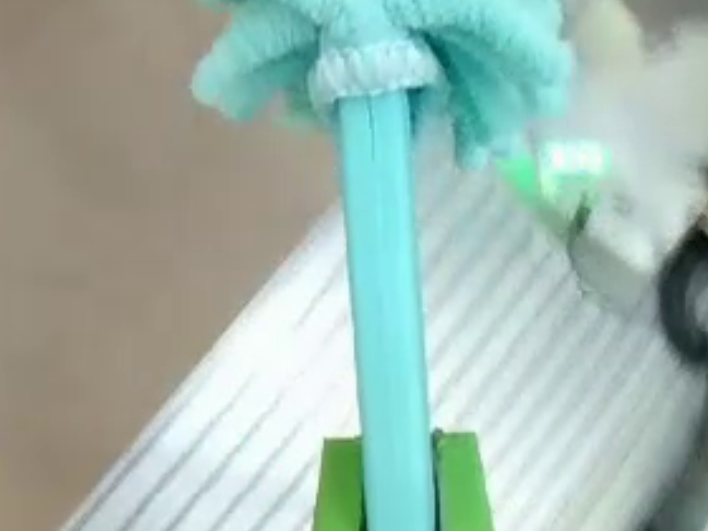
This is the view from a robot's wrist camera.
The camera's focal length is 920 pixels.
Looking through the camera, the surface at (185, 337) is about 592 mm away.
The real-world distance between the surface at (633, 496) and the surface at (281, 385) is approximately 412 mm.
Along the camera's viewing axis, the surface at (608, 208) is 855 mm out.
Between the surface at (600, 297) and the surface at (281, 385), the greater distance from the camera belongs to the surface at (600, 297).
